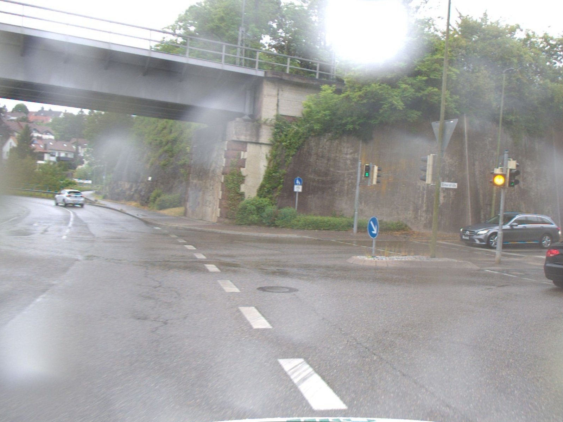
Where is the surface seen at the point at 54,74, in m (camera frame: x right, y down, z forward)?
(-11.20, -6.42, 28.46)

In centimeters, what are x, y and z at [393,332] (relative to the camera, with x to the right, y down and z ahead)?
(146, 150, 736)

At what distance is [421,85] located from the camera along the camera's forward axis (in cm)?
2742

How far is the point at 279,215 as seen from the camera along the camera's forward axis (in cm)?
2846

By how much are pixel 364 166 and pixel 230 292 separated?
20.3m

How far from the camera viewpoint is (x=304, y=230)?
2774cm

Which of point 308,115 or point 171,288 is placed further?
point 308,115

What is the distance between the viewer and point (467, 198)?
92.5 ft

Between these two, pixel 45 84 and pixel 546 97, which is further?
pixel 546 97

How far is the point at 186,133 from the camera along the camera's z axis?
5091cm

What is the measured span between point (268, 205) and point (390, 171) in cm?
657

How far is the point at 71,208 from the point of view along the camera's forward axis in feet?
166

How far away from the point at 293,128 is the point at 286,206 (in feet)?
13.6

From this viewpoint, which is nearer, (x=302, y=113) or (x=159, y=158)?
(x=302, y=113)

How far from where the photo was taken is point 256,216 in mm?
29463

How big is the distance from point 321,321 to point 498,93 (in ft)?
80.5

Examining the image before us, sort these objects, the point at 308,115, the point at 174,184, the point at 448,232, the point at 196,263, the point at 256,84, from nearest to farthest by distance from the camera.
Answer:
the point at 196,263 → the point at 448,232 → the point at 308,115 → the point at 256,84 → the point at 174,184

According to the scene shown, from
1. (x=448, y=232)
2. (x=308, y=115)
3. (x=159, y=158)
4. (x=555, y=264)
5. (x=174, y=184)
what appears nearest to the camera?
(x=555, y=264)

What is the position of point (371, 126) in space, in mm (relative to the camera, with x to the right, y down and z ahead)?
(4697, -4223, 29467)

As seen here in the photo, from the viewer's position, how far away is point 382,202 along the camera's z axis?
29.0 meters

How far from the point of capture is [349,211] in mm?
29322

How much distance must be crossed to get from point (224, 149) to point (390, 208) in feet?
32.3

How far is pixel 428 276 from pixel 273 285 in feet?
14.8
